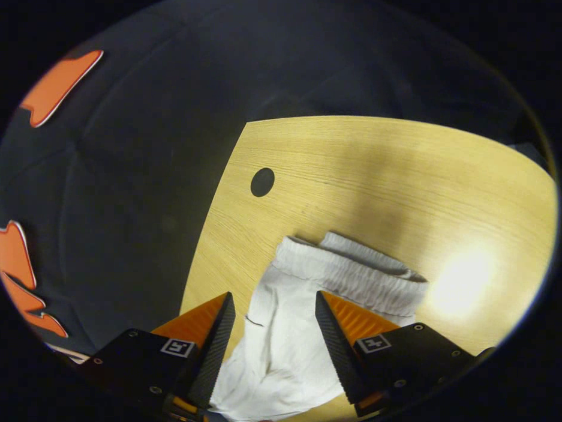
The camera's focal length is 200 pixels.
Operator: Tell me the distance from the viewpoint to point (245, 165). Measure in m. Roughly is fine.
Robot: 0.39 m
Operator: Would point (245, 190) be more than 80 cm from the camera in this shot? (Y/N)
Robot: N
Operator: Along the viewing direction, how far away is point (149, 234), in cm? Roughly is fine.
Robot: 35 cm
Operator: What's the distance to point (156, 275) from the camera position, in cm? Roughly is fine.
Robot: 40 cm
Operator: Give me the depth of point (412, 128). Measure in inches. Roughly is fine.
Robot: 7 in
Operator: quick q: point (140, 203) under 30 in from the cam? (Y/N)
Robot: Y
